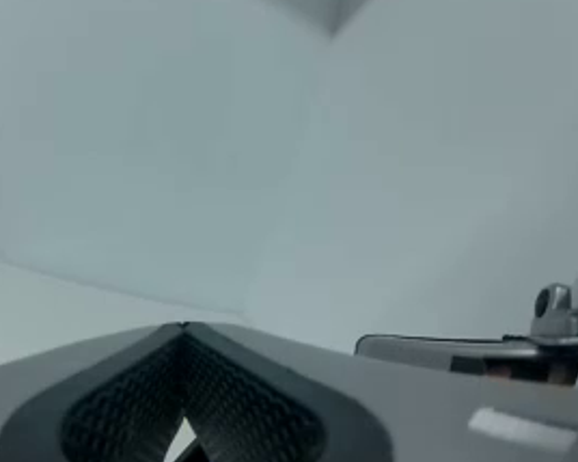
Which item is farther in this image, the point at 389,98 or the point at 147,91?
the point at 389,98

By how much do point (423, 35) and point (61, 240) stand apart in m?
0.916

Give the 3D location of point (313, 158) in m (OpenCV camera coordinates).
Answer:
(0.067, -0.183, 0.836)

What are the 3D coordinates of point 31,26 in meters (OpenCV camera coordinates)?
(-0.499, -0.406, 0.429)

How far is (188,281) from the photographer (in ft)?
2.600

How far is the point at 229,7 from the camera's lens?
2.212 ft

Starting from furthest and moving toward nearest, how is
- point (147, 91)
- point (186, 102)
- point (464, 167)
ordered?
point (186, 102) > point (147, 91) > point (464, 167)

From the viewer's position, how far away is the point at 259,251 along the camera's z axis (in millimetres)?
894

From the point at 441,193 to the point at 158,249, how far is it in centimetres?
59.8

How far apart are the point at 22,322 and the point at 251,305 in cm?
56.4

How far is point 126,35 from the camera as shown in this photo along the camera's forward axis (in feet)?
1.808

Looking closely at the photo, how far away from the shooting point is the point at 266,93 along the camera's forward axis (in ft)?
2.591

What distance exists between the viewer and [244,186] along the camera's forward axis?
81.7 cm

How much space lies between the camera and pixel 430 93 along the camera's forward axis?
0.623 m

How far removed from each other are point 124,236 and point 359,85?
2.202 ft

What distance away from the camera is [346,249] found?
70.2cm

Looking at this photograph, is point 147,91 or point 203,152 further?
point 203,152

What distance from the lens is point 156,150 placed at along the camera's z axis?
66.0cm

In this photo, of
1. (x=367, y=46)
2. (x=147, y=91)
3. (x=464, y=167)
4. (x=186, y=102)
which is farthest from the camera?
(x=367, y=46)

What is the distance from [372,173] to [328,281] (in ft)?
0.792

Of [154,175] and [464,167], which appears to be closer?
[464,167]

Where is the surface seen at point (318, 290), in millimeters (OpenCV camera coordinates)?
(64, 127, 726)

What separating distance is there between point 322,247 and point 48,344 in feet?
1.860
